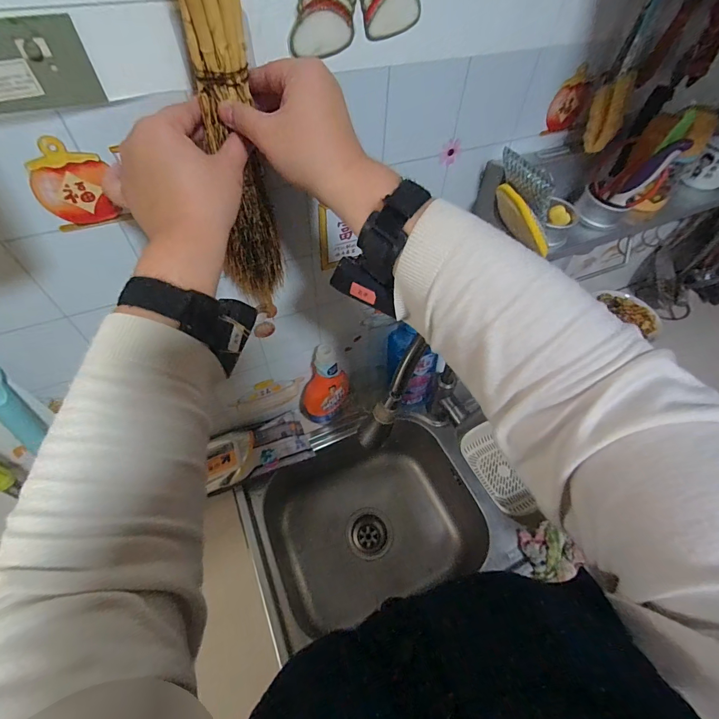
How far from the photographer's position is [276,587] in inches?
24.06

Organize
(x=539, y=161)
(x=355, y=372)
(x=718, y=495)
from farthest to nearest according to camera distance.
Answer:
(x=355, y=372) > (x=539, y=161) > (x=718, y=495)

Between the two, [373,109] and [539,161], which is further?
[539,161]

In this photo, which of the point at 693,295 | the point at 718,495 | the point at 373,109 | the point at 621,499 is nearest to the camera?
the point at 718,495

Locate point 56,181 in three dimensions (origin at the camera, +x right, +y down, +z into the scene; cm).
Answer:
(-26.4, -15.5, 31.6)

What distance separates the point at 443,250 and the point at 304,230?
0.262 m

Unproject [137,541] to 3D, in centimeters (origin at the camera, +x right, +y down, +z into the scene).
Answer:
(-12.9, 10.6, 21.2)

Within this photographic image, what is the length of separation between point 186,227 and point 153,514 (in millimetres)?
189

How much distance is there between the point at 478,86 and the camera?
416mm

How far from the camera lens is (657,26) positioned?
1.418 ft

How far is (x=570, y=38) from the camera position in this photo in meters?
0.415

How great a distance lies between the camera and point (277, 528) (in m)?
0.799

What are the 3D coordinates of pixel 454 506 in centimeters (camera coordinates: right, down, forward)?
(20.8, 32.2, 79.8)

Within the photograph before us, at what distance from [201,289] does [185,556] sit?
0.596 feet

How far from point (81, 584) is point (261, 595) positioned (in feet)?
1.599

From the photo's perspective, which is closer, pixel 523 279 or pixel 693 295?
pixel 523 279

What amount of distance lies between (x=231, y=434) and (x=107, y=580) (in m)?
0.536

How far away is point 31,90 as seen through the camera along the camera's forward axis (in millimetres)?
268

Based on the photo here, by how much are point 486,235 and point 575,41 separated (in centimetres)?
36.7

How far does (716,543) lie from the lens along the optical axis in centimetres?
16.3

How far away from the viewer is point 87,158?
0.315 metres

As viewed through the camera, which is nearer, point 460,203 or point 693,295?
point 460,203

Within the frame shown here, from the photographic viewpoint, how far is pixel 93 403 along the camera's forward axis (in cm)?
21.5
